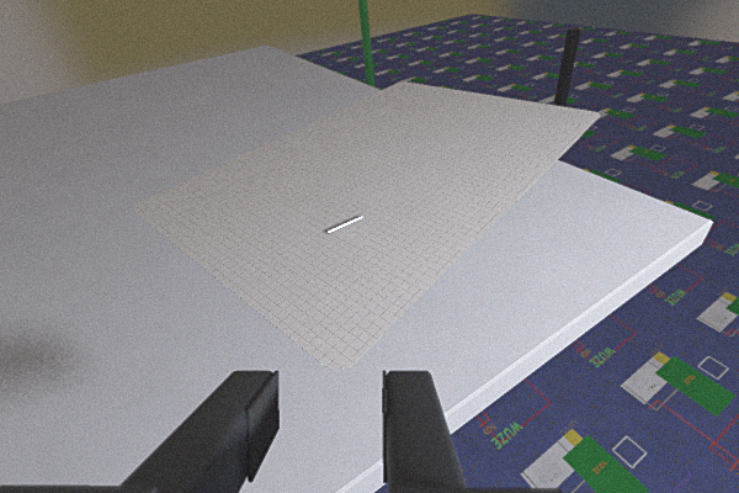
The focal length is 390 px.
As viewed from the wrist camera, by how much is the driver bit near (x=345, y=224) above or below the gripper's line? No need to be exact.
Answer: 5cm up.
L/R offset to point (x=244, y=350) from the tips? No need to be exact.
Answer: 9cm left.
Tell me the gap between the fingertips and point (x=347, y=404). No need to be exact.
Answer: Approx. 14cm.
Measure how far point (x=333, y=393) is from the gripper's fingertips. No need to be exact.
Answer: Approx. 15cm.
